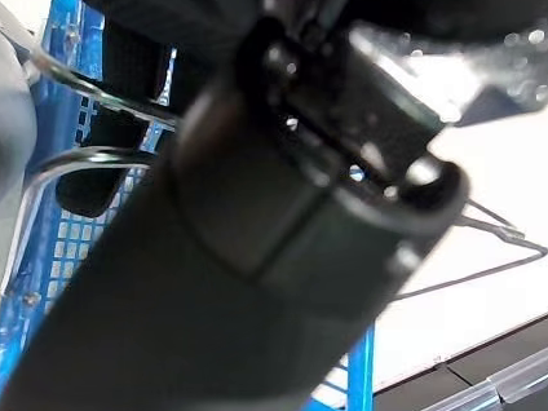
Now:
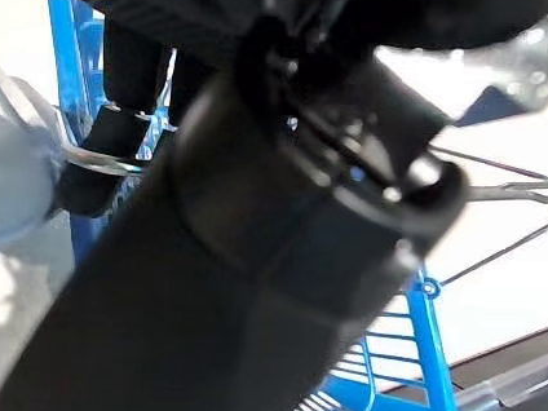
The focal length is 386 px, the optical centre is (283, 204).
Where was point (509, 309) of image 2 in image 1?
[517, 297]
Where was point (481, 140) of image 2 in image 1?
[482, 134]
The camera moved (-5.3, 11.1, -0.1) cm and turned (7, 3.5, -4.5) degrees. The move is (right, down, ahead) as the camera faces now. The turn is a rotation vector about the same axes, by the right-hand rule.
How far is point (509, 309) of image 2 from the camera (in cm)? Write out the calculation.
In image 1: (517, 297)
Lens distortion: small
Corrected for the turn = (517, 297) rotated by (-7, -3.5, 4.5) degrees = (485, 362)
Disparity in y = 362 - 309 = 53 px
Pixels from centre = 362 - 204 = 158 px
Depth = (focal length × move down - pixels from centre × move ahead) / disparity = (386 × 11.1 - 158 × (-0.1)) / 53 = (4284.6 - (-15.8)) / 53 = 4300.4 / 53 = 81.1 cm
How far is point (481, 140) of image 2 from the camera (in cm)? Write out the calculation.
In image 1: (482, 134)
Lens distortion: small
Corrected for the turn = (482, 134) rotated by (-7, -3.5, 4.5) degrees = (454, 197)
Disparity in y = 197 - 140 = 57 px
Pixels from centre = 197 - 204 = -7 px
Depth = (focal length × move down - pixels from centre × move ahead) / disparity = (386 × 11.1 - (-7) × (-0.1)) / 57 = (4284.6 - 0.7) / 57 = 4283.9 / 57 = 75.2 cm
